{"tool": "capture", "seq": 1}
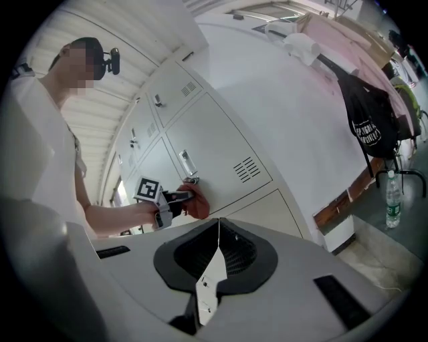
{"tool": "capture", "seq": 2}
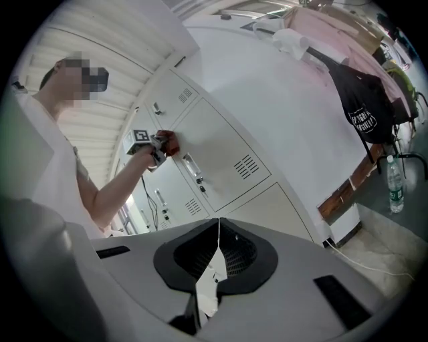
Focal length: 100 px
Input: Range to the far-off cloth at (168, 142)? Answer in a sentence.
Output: Its depth is about 43.4 cm.
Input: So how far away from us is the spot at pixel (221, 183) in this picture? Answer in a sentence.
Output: It's 38.0 cm away.
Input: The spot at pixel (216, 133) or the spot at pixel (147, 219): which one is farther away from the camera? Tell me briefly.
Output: The spot at pixel (147, 219).
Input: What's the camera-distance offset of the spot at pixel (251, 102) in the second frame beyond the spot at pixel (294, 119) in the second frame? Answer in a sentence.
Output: It's 11.2 cm farther away.
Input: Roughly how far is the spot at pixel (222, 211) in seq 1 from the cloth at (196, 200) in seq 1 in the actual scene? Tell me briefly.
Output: ~10.4 cm
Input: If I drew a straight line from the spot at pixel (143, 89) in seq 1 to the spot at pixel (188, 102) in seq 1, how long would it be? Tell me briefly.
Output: 139.5 cm
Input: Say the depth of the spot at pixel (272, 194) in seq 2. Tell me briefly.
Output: Looks like 31.2 cm.
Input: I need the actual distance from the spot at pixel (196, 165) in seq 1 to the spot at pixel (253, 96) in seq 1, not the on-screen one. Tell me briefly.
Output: Roughly 63.5 cm.
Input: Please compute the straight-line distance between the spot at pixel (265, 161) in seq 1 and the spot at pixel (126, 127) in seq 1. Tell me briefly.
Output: ~95.0 cm
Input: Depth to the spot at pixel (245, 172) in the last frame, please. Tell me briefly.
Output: Close to 34.5 cm.
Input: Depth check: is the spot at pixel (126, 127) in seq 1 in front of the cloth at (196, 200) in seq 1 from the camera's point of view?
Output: No
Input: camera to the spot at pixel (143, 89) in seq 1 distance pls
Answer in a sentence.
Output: The depth is 103.2 cm.
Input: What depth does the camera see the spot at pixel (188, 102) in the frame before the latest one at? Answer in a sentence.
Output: It's 39.4 cm away.
